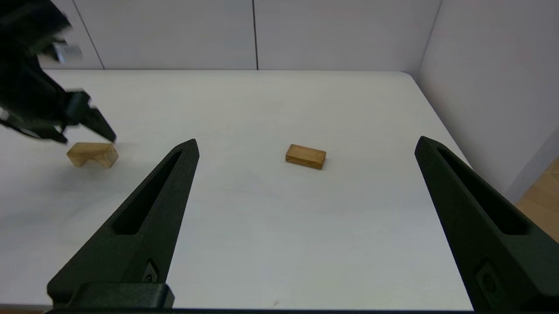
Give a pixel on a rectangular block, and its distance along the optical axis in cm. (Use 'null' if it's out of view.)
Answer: <306, 156>, 42.7 cm
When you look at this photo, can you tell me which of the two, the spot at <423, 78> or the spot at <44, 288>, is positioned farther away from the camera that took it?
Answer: spot at <423, 78>
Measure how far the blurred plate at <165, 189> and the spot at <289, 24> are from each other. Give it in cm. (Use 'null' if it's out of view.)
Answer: null
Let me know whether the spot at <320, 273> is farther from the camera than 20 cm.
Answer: Yes
